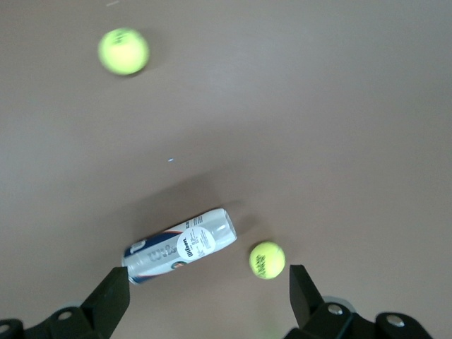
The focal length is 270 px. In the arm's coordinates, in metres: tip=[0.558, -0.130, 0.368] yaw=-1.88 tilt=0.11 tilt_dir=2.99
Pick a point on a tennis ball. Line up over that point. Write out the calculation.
Tennis ball: at (123, 49)
Where the gripper would land: (216, 158)
Gap right in the picture ≈ -0.140 m
Gap up in the picture ≈ 0.185 m
Picture right, in the arm's axes = (cos(yaw), sin(yaw)) = (cos(-1.88), sin(-1.88)) = (-0.304, -0.953)
Picture up, in the arm's axes = (-sin(yaw), cos(yaw)) = (0.953, -0.304)
Move = gap right × picture right + gap up × picture up = -0.140 × (-0.304, -0.953) + 0.185 × (0.953, -0.304) = (0.219, 0.077) m
New position = tip + move = (0.558, -0.130) + (0.219, 0.077) = (0.777, -0.053) m
Length of the move = √(0.219² + 0.077²) = 0.232 m
Lined up already (within 0.02 m)? 0.232 ≥ 0.02, so no
